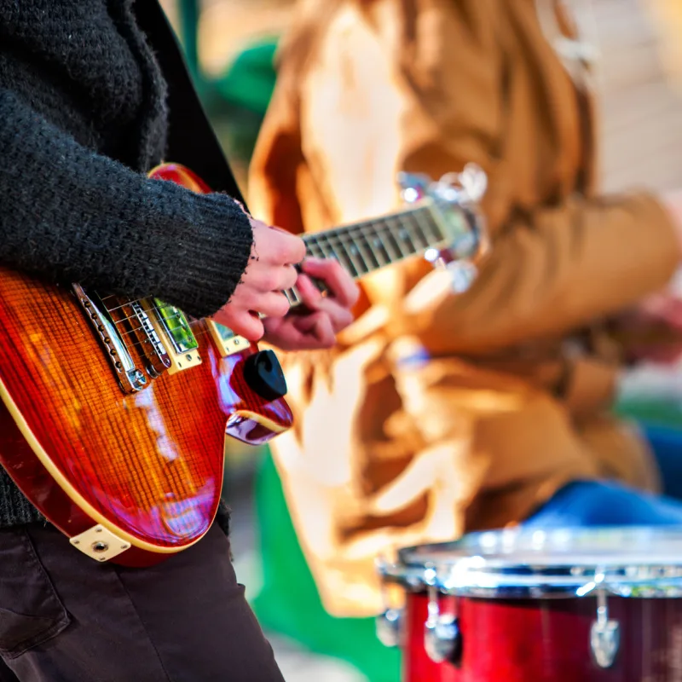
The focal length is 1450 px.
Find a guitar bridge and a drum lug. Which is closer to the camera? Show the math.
Guitar bridge: at (111, 342), depth ≈ 113.7 cm
Drum lug: at (440, 627), depth ≈ 147.6 cm
Depths: 113.7 < 147.6
Answer: guitar bridge
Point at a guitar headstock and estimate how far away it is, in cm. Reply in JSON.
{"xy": [453, 218], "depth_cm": 164.2}
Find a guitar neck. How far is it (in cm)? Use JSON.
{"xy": [375, 242], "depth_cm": 146.9}
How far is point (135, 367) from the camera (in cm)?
114.8
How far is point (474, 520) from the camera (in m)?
1.80
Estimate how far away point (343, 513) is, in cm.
191.8
